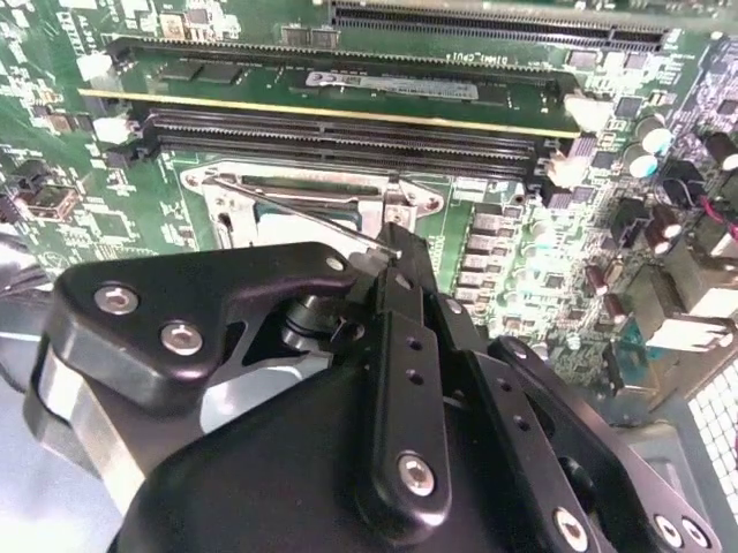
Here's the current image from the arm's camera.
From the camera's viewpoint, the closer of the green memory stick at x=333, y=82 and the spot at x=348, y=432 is the spot at x=348, y=432.
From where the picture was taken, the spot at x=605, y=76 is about 137 mm away.
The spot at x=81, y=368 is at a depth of 68 mm.
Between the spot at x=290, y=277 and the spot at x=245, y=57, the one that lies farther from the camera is the spot at x=245, y=57.
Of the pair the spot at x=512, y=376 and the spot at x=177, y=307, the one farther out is the spot at x=512, y=376.
